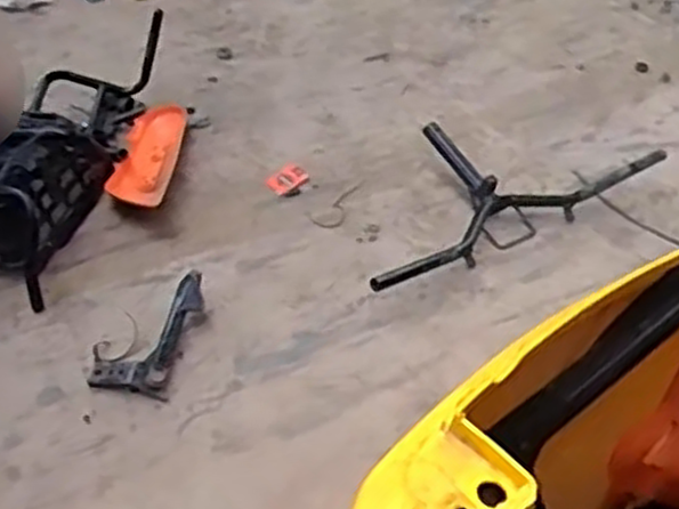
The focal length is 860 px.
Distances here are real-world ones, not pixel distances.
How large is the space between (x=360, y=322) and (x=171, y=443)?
327 millimetres

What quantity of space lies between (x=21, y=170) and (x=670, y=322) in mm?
1086

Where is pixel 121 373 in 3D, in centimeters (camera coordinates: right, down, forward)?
(-29.6, 16.2, 115.3)

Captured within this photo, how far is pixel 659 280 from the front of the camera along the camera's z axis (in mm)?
449

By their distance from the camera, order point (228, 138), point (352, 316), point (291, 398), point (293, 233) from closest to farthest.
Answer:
point (291, 398) < point (352, 316) < point (293, 233) < point (228, 138)

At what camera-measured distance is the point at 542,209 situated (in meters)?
1.464

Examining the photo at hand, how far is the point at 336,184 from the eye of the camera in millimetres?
1554

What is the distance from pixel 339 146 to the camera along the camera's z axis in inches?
64.38

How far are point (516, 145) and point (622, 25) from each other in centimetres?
58.2

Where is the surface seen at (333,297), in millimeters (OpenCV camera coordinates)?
(-9, 64, 1296)

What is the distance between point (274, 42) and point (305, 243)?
777mm

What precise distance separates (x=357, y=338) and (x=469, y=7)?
3.714ft

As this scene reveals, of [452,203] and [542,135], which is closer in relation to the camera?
[452,203]

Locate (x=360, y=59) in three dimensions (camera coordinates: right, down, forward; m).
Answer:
(0.045, -0.426, 1.885)

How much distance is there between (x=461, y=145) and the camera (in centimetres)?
157.3

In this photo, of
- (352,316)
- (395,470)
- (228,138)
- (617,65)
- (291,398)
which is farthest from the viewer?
(617,65)

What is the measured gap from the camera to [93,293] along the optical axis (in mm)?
1294

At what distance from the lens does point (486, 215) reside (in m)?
1.440

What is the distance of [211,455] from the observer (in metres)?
1.096

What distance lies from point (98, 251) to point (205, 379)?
31.7 cm

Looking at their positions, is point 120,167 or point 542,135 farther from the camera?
point 542,135

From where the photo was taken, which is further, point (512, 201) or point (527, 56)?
point (527, 56)

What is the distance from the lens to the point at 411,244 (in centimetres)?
139.1
